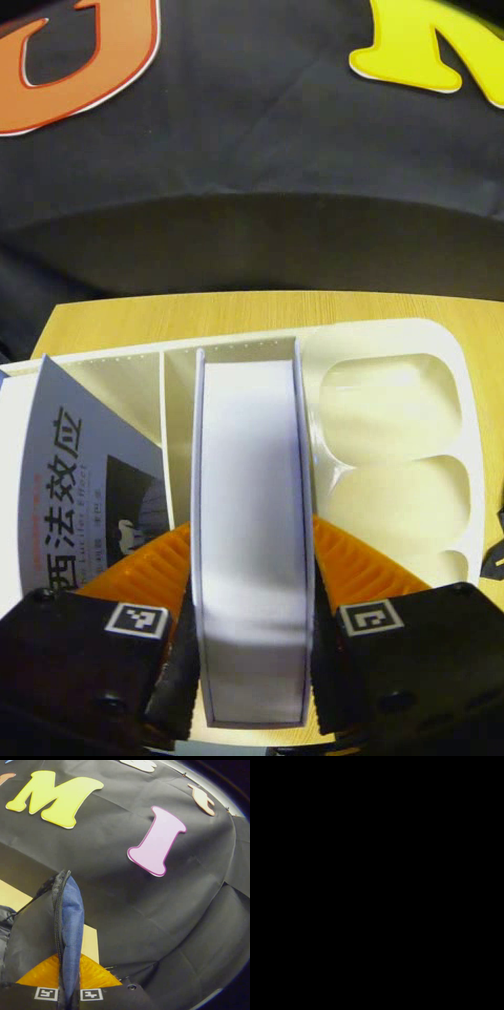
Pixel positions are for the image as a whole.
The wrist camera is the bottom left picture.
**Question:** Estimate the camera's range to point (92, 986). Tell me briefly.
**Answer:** Maybe 66mm.

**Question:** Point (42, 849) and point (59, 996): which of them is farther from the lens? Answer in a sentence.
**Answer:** The farther one is point (42, 849).

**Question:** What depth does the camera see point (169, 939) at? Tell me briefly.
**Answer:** Close to 599mm.

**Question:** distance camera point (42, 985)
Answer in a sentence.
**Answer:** The camera is 52mm from point (42, 985).

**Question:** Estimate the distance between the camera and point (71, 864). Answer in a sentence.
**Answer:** It's 452mm away.

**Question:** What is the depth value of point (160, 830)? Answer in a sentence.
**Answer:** It's roughly 474mm from the lens.

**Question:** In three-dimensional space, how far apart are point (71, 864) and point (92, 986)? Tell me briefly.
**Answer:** Around 453mm.

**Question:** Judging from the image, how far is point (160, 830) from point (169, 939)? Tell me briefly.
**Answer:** Straight line: 534mm.

